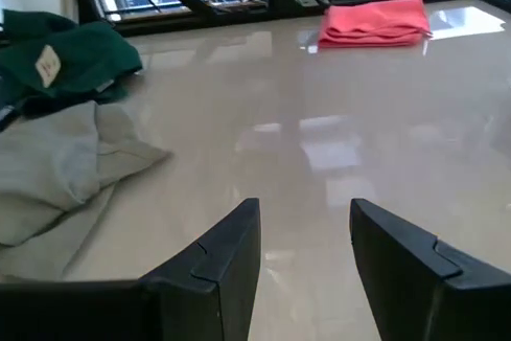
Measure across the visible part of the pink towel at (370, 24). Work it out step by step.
Physical span ≈ 16.0 cm
Endpoints: (321, 28), (427, 20)
Span in pixels = √((427 - 321)² + (28 - 20)²) = 106 px
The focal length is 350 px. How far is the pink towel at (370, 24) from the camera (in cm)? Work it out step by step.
Depth = focal length × physical span / span in pixels = 350 × 16.0 / 106 = 52.8 cm
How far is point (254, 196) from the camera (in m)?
0.28
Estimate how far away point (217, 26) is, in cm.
62.9
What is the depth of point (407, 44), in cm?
48.9
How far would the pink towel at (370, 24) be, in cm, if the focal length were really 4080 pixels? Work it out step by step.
Depth = focal length × physical span / span in pixels = 4080 × 16.0 / 106 = 615.8 cm
